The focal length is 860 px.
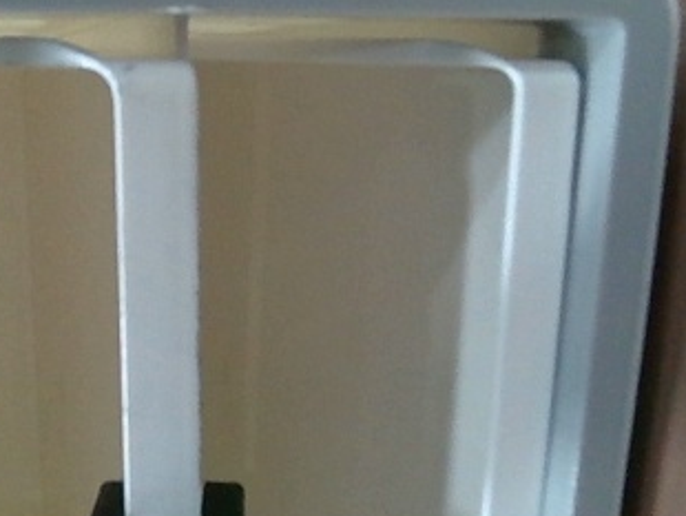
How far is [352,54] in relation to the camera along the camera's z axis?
5.91 inches

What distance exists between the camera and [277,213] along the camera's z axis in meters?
0.231

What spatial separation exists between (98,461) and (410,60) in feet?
0.775

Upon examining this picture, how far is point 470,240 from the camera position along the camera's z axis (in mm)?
166

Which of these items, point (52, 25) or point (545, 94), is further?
point (545, 94)

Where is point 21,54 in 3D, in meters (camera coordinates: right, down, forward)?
(-0.046, -0.029, 0.117)

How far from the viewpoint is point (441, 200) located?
175mm

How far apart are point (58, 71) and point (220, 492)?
0.168 metres

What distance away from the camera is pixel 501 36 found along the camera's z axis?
146mm

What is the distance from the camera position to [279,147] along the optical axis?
224 mm

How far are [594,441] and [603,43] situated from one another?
6.9 centimetres

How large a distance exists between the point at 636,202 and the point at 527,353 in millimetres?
31

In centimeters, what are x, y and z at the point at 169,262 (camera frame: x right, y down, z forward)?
(-2.5, 0.1, 12.2)

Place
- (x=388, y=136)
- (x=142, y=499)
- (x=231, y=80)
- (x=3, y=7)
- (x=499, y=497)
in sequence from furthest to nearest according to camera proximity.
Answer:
(x=231, y=80), (x=388, y=136), (x=499, y=497), (x=142, y=499), (x=3, y=7)

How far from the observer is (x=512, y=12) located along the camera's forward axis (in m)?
0.131

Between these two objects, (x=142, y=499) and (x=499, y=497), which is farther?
(x=499, y=497)

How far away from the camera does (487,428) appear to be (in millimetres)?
162

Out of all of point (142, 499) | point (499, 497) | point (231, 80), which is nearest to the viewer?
point (142, 499)

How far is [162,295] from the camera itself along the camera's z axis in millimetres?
123

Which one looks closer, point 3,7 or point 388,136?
point 3,7

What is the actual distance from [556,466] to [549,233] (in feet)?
0.142

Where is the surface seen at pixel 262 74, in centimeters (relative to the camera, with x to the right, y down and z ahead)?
(-2.1, -4.8, 22.1)

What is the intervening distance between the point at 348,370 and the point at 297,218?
41 millimetres
